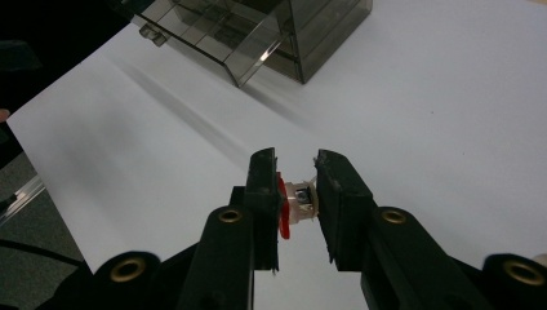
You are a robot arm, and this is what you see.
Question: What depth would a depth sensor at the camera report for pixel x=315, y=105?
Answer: 29.2 centimetres

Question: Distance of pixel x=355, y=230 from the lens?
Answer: 7.5 centimetres

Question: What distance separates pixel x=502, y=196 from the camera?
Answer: 21.5 centimetres

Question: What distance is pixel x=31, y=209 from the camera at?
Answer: 118.7 centimetres

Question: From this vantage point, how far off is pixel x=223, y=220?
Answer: 6.9 centimetres

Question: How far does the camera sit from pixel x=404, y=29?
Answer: 31.2 centimetres

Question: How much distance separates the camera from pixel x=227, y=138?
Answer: 29.8 centimetres

